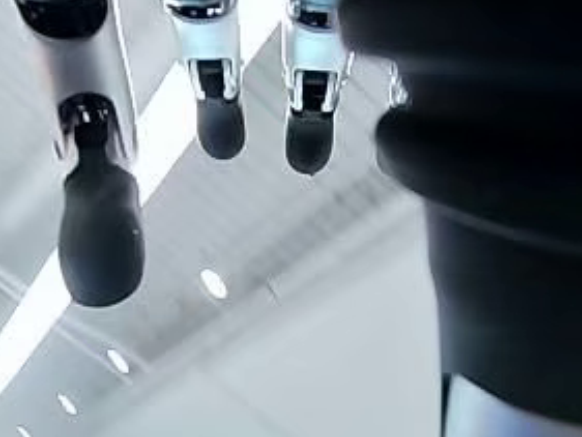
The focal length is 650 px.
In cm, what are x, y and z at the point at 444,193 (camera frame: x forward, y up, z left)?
(7.0, 0.2, -1.6)

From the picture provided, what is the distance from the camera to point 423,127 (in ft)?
0.229

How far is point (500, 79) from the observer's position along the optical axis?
6.2 centimetres

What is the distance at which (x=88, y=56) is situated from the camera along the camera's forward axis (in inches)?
5.18

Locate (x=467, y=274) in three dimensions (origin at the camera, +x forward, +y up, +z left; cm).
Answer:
(7.4, -0.7, -2.0)

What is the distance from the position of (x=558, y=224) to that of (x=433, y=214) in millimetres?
17

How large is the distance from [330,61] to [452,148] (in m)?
0.115

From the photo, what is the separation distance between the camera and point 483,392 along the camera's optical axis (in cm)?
7.7

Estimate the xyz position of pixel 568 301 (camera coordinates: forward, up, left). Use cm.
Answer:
(6.6, -0.8, -2.8)

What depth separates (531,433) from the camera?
0.239ft

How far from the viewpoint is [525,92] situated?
62 mm

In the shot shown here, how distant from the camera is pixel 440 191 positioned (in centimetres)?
7.0

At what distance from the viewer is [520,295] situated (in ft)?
0.227

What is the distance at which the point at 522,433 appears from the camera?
74mm
